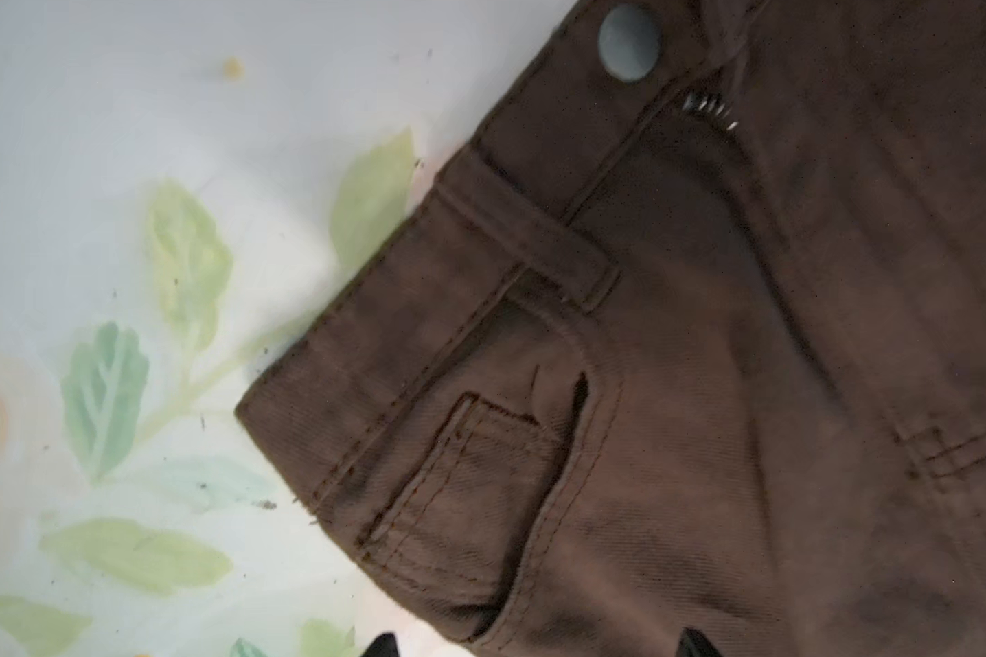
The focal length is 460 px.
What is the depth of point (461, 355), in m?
0.138
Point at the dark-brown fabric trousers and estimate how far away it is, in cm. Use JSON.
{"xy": [783, 383], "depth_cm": 14.9}
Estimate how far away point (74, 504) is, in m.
0.146
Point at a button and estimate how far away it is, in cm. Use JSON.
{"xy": [628, 33], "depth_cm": 12.4}
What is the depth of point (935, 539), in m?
0.167
